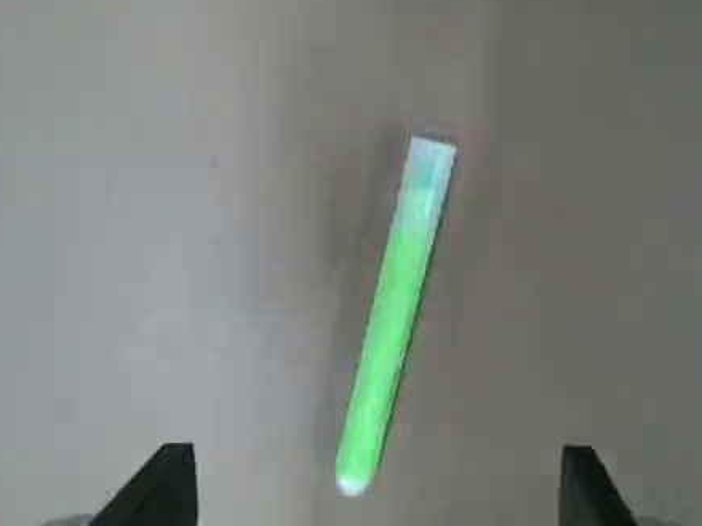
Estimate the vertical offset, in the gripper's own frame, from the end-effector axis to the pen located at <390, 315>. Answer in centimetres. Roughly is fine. 2 cm up
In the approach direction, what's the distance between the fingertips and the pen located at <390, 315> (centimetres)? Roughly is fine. 6 cm
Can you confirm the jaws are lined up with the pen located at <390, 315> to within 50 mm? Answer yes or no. yes
